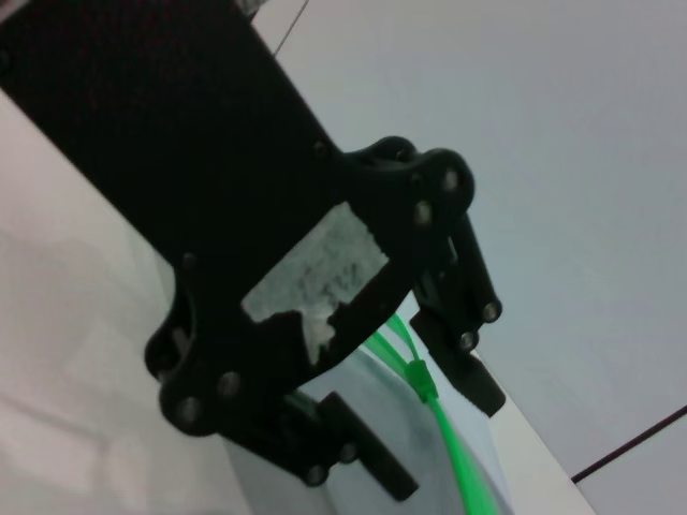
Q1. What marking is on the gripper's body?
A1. It has a ragged, light grey patch that looks like a torn sticker or piece of tape.

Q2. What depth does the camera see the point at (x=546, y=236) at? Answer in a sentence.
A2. I'd estimate 41.0 cm.

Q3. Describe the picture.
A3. A black two-fingered robot gripper is seen close up, with a bright green cord-like object behind it against pale grey and white surfaces.

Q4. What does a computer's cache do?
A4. It keeps frequently used data close at hand so it can be accessed faster.

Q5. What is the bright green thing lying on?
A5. a pale grey surface

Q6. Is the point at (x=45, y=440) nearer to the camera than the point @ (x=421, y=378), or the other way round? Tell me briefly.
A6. the point at (x=45, y=440)

